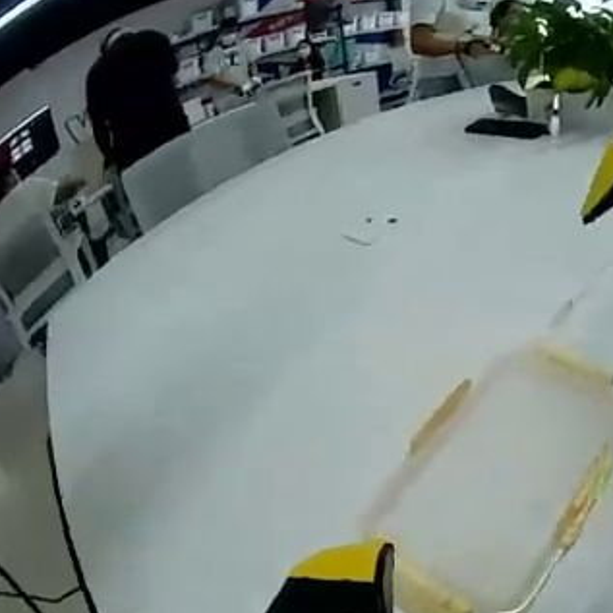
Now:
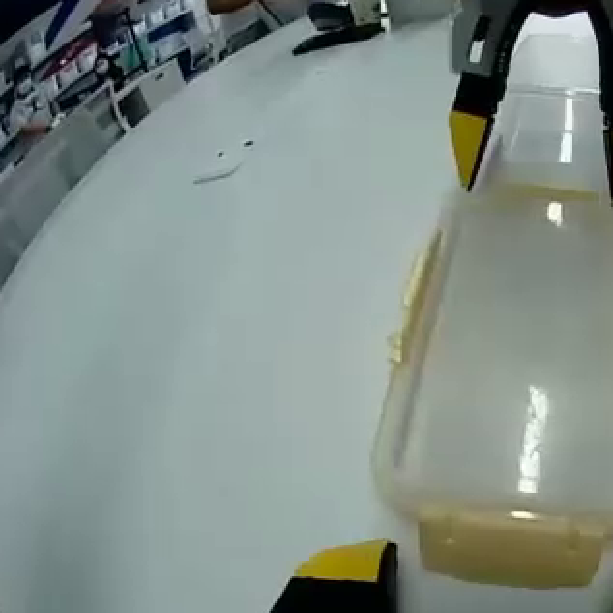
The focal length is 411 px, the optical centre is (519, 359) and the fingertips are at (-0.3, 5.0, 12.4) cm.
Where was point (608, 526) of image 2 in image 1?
[471, 606]
